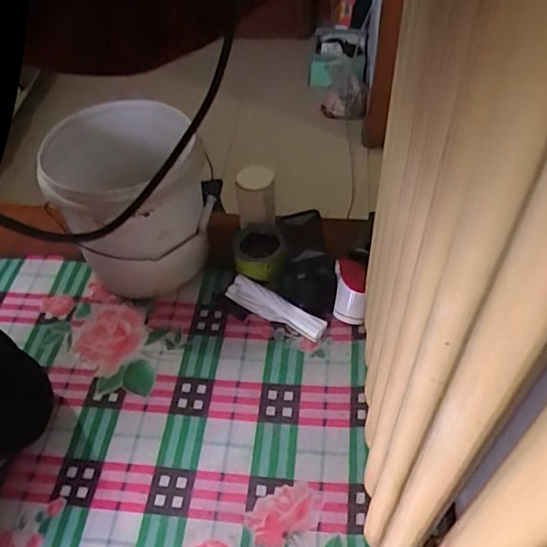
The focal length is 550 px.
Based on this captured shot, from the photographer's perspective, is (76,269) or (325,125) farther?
(325,125)

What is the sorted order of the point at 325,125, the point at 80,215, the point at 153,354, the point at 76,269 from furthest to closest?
1. the point at 325,125
2. the point at 76,269
3. the point at 153,354
4. the point at 80,215

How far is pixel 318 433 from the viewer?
80.5 cm

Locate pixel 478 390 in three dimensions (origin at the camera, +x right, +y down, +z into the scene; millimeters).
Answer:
(73, 42, 193)

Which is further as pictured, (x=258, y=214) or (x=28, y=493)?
(x=258, y=214)

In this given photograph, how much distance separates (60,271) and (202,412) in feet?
1.297

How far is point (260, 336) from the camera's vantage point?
3.001ft

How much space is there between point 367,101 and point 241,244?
4.019 ft

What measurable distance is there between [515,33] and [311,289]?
0.666m

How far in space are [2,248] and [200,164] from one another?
42.0 centimetres

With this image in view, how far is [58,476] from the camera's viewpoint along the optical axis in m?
0.786

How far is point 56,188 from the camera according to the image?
2.618 ft

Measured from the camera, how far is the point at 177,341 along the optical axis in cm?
92.1

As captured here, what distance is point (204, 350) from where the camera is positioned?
908 mm

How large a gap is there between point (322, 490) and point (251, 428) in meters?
0.135

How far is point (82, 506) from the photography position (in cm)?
75.9

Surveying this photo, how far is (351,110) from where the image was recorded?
79.11 inches

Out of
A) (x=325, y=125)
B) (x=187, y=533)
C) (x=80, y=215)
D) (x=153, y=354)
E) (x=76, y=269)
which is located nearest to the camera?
(x=187, y=533)

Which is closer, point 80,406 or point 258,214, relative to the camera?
point 80,406

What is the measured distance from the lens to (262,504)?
0.754 meters

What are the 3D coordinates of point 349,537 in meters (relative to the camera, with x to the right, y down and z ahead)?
(0.100, 0.347, 0.718)

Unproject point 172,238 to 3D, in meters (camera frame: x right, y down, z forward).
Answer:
(-0.160, -0.055, 0.866)

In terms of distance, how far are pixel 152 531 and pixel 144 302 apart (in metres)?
0.373
